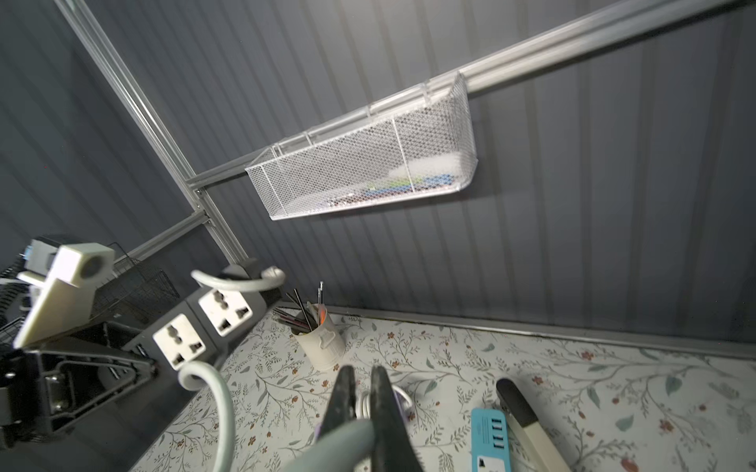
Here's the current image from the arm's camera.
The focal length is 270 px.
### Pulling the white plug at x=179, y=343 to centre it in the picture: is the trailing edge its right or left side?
left

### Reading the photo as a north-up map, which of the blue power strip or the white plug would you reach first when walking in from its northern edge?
the white plug

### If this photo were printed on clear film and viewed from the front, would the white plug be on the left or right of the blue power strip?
left

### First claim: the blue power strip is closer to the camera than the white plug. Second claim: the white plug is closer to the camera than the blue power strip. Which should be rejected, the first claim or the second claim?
the first claim

